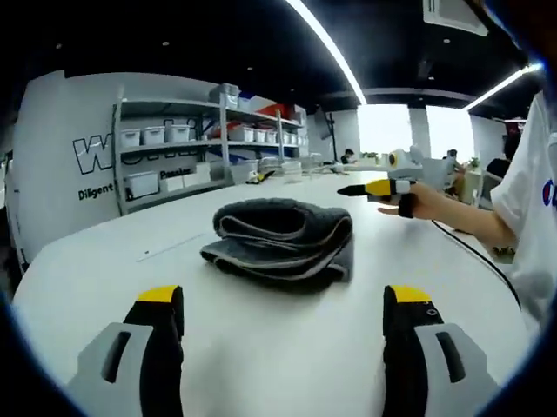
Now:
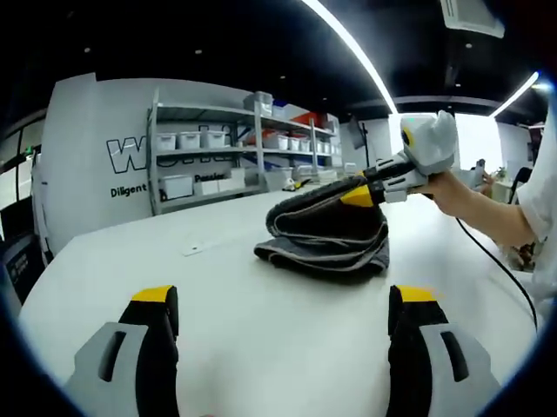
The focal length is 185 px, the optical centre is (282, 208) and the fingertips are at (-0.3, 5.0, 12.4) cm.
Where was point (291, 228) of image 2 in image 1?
[238, 230]
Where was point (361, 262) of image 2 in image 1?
[316, 268]
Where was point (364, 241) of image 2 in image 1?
[316, 245]
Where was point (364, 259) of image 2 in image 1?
[319, 264]
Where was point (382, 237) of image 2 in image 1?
[342, 236]
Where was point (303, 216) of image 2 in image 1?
[249, 218]
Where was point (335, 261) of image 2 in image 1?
[282, 268]
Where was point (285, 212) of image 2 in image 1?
[230, 214]
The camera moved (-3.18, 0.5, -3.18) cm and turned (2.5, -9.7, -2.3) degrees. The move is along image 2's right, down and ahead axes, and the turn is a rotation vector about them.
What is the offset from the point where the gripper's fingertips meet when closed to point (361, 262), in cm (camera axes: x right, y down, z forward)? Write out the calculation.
In image 1: (316, 268)
Lens distortion: too large to triangulate
Depth by eye ≈ 21.1 cm
Right of the camera ≈ 10.0 cm
Down from the camera ≈ 6.8 cm
Offset = (right, down, depth) − fingertips = (10.0, 6.8, 21.1) − (-0.3, 5.0, 12.4) = (10.3, 1.8, 8.7) cm
If I closed now, would that point be between the fingertips? no
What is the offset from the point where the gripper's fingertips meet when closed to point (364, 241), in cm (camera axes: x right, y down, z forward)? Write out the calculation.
In image 1: (316, 245)
Lens distortion: too large to triangulate
Depth by eye ≈ 23.6 cm
Right of the camera ≈ 11.4 cm
Down from the camera ≈ 4.6 cm
Offset = (right, down, depth) − fingertips = (11.4, 4.6, 23.6) − (-0.3, 5.0, 12.4) = (11.7, -0.4, 11.2) cm
If I closed now, would that point be between the fingertips? no
